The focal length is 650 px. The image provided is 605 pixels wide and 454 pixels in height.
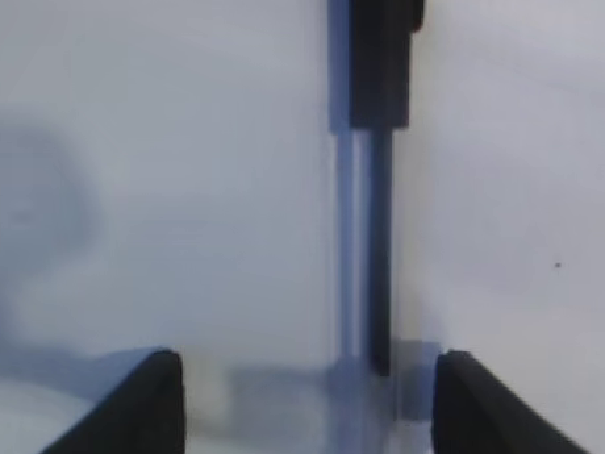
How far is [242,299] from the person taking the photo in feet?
0.377

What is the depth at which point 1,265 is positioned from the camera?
0.109 metres

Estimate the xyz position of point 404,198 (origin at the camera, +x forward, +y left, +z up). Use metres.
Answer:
(0.114, -0.018, 0.005)

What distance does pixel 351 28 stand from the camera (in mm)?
104

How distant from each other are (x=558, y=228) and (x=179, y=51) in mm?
73

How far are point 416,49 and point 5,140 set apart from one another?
0.069m

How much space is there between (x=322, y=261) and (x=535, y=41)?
0.170ft

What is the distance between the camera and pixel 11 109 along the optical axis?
103 mm

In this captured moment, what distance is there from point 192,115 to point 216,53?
1.1cm

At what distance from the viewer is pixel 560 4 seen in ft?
0.357

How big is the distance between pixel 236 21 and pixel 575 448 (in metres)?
0.079

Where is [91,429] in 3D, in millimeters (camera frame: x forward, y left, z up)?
(89, 29, -28)

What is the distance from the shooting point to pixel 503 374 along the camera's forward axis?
124 mm

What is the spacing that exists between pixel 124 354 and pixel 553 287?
7.9cm

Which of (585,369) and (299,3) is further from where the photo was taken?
(585,369)

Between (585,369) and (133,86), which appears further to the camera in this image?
(585,369)

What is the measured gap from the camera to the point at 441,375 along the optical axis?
111mm

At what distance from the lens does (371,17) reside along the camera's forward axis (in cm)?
10.2

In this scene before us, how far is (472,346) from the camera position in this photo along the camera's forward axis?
12.2 cm

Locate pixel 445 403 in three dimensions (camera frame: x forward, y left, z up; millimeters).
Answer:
(110, -24, -30)
